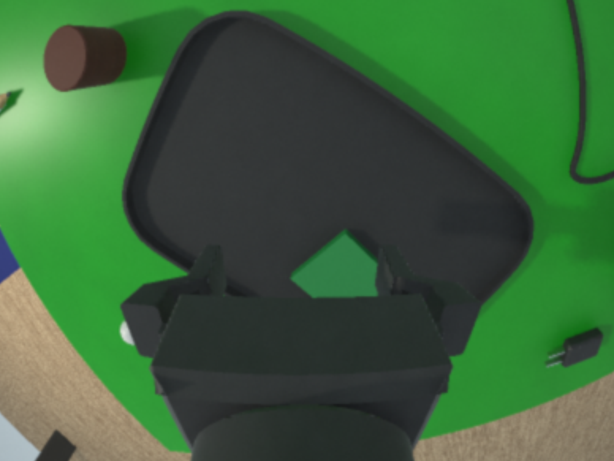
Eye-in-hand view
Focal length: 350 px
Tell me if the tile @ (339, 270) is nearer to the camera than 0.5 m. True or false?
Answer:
true
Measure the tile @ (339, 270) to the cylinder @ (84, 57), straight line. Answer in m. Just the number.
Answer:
0.200
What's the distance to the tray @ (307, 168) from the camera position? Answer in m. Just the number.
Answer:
0.200
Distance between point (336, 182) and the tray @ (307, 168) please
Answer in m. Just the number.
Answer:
0.019
